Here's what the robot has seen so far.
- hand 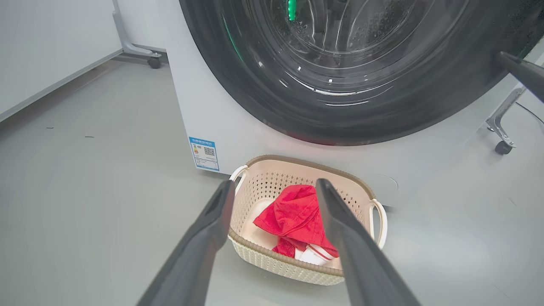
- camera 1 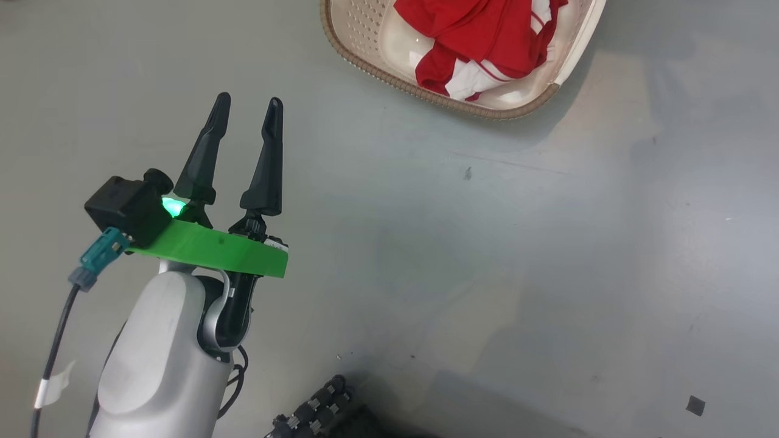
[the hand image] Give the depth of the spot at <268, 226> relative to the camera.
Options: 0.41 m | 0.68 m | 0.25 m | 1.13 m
0.41 m
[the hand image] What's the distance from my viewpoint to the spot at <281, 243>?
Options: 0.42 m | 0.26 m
0.42 m
